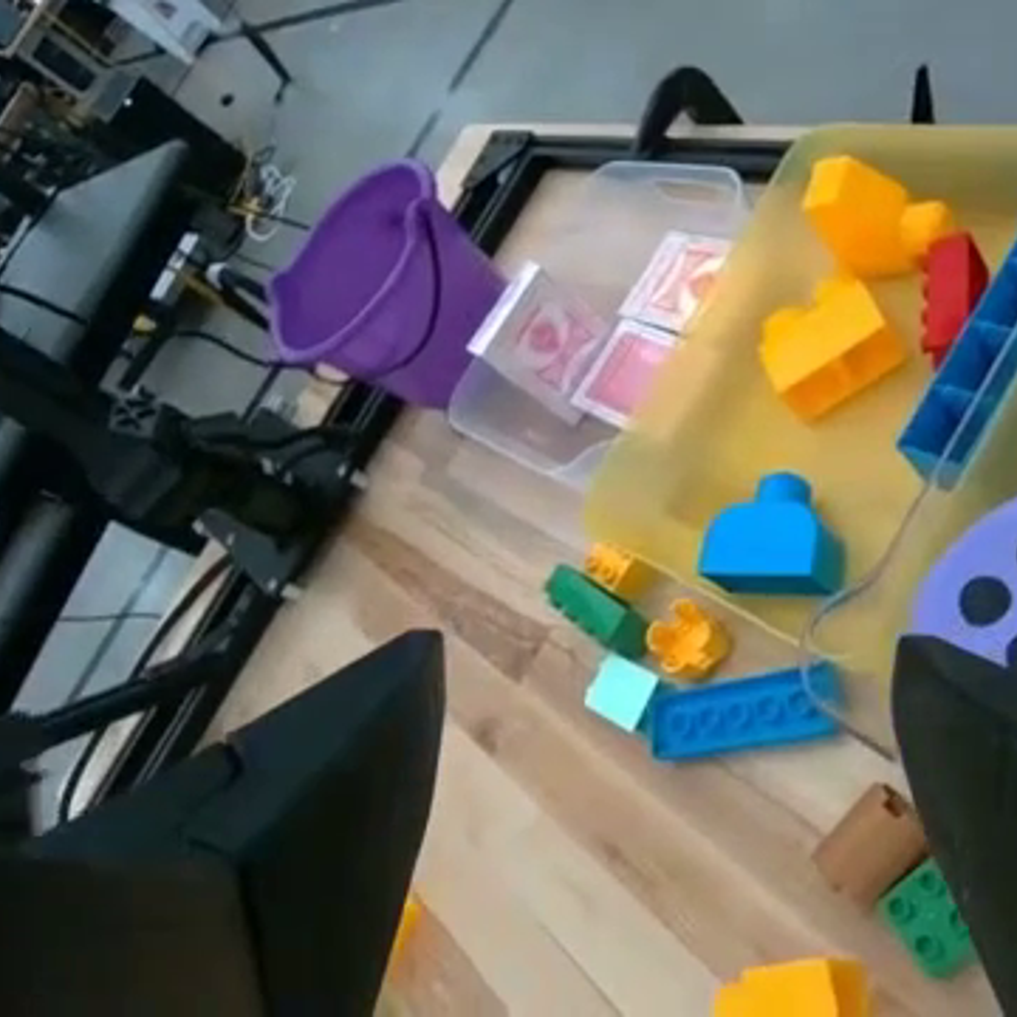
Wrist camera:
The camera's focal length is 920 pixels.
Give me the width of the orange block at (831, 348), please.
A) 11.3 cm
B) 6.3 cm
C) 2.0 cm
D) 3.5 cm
B)

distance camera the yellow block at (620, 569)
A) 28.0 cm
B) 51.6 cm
B)

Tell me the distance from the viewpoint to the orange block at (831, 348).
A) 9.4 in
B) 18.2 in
B)

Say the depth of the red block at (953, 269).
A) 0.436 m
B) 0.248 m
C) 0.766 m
A)

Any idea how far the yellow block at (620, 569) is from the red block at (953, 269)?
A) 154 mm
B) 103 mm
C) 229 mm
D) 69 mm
C)

